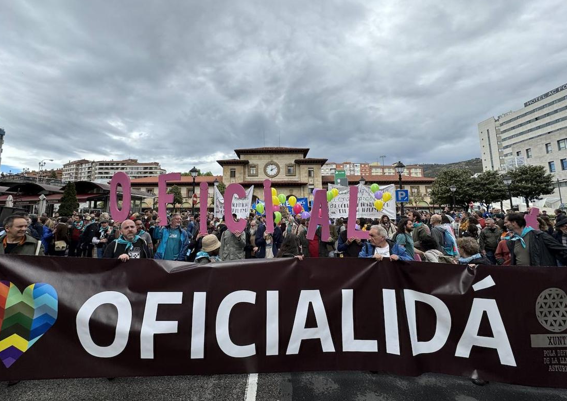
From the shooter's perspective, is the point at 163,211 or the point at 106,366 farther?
the point at 163,211

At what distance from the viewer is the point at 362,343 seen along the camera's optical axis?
280cm

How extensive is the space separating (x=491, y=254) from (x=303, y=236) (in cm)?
533

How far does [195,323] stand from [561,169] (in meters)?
61.6

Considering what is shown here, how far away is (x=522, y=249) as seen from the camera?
14.4 ft

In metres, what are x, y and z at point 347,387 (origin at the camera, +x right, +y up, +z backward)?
(0.73, -2.17, -2.81)

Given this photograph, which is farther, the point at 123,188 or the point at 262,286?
the point at 123,188

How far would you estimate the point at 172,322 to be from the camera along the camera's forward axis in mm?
2675

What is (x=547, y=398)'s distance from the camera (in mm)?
2615

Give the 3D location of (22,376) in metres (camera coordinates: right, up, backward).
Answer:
(-2.64, -1.78, -2.45)

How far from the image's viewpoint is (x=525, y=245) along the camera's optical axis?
4.34 metres

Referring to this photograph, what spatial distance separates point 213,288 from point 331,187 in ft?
32.1

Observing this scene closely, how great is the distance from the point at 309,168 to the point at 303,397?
43.3 m

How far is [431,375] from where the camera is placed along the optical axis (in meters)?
3.10

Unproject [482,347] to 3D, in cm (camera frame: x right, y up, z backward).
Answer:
(218, -162, -269)

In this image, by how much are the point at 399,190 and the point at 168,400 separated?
1203cm

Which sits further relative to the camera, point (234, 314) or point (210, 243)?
point (210, 243)

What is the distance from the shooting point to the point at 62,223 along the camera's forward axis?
7.32 metres

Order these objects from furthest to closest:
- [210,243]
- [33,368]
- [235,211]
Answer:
[235,211], [210,243], [33,368]

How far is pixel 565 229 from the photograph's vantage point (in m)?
4.64

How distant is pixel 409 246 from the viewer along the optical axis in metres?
4.69

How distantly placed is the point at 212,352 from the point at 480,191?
43236 millimetres

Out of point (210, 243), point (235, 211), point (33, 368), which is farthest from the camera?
point (235, 211)
